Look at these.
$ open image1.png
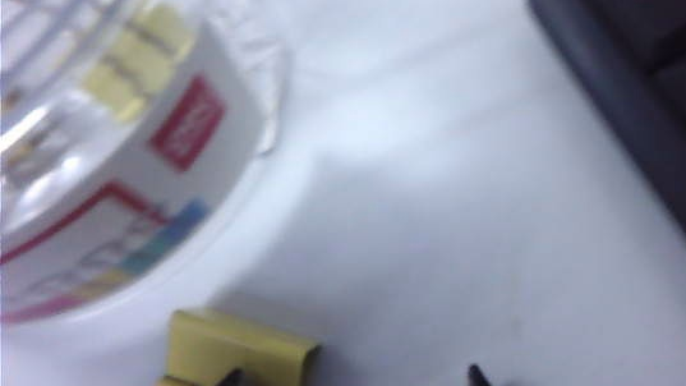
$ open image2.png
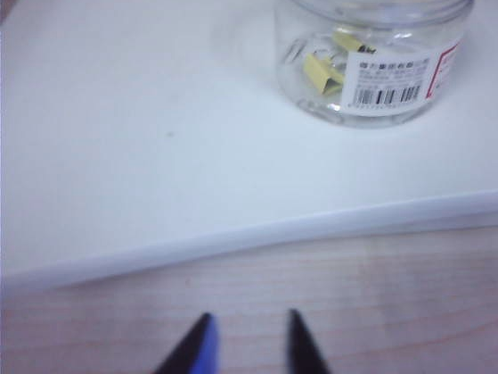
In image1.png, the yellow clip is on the left.
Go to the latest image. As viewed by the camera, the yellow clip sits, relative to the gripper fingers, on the right.
